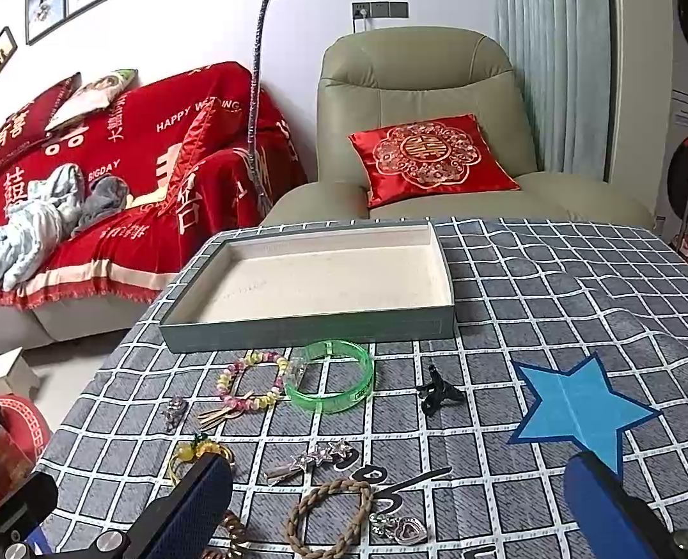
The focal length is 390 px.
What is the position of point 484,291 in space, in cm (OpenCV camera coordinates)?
(15.1, 1.0, 40.6)

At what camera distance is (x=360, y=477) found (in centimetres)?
22.9

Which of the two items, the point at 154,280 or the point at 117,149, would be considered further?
the point at 117,149

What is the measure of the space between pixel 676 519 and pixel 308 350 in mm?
320

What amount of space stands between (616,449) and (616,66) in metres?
1.302

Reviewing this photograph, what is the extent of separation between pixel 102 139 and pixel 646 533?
2011mm

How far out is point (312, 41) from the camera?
1594mm

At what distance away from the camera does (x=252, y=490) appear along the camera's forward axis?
23.0cm

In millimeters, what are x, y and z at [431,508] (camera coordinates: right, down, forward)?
(50, 135, 202)

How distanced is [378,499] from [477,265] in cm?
32.2

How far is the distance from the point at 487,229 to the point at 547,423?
0.361 m

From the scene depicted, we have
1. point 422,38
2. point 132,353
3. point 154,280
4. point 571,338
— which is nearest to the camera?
point 571,338

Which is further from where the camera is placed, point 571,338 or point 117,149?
point 117,149

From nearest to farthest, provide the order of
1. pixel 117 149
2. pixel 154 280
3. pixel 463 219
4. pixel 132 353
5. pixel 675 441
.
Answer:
1. pixel 675 441
2. pixel 132 353
3. pixel 463 219
4. pixel 154 280
5. pixel 117 149

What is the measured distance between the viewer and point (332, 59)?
131.2cm

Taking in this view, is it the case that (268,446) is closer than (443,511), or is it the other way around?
(443,511)

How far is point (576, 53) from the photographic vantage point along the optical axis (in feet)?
3.155

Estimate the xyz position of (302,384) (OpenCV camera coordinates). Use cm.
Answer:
(-3.5, 8.6, 31.6)

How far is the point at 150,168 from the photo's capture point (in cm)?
152.1

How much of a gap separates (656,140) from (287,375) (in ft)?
4.836

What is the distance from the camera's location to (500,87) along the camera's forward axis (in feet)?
4.147

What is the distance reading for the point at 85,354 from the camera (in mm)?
1404

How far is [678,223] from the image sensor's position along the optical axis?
136.9 cm
